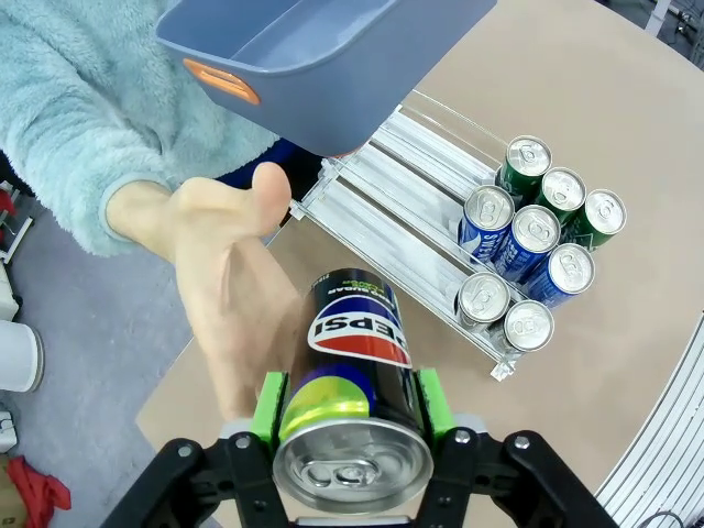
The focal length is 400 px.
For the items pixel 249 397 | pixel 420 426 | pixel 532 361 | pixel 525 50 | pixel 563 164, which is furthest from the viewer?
pixel 525 50

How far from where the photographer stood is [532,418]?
0.451m

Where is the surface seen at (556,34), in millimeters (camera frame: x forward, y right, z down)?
(581, 380, -435)

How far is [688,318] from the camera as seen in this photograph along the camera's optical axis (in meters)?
0.429

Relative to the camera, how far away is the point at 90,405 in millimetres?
1561

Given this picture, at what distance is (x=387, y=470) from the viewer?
106 mm

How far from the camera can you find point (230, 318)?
0.696 feet

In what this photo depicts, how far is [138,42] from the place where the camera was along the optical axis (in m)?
0.357

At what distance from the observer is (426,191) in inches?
21.62

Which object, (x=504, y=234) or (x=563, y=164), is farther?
(x=563, y=164)

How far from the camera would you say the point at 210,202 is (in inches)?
8.56

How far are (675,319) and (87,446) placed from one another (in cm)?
224.7

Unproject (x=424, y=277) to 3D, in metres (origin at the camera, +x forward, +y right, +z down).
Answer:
(0.520, 0.094, 0.014)

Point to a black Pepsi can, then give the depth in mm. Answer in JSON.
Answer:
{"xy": [354, 369], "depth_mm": 115}

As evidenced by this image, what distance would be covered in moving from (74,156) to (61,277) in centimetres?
207.5

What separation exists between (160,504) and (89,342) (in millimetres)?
2050

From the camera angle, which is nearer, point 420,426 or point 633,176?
point 420,426

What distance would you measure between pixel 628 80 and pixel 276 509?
2.589ft
